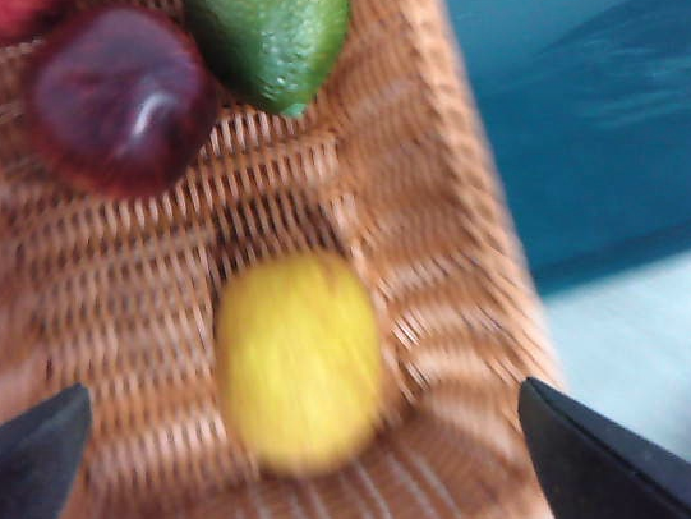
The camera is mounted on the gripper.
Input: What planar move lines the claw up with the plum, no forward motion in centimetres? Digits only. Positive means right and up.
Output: -5.5, 5.6
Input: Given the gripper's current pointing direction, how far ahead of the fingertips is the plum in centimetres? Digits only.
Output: 6.6
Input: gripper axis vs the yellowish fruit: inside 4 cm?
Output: Yep.
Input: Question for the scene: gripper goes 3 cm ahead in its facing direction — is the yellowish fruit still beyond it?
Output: Yep.
